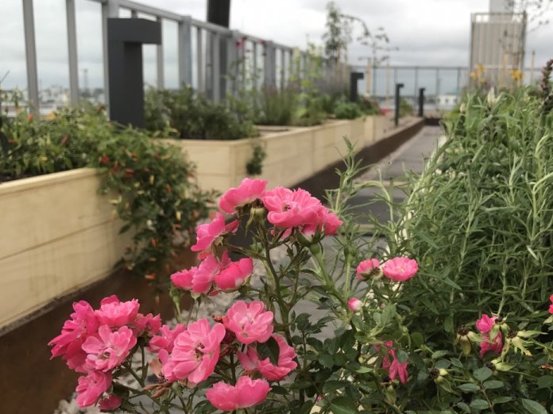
<question>Please tell me whether the dark metal post @ 129,67 or the point at 527,389 is farther from the camera.</question>
<answer>the dark metal post @ 129,67</answer>
<question>How much distance separates the camera from the point at 264,372 (feet)?</question>
<answer>approx. 7.8 ft</answer>
<question>In this picture, how far from the camera is the point at 463,366 (feet)?</question>
<answer>approx. 8.4 ft</answer>
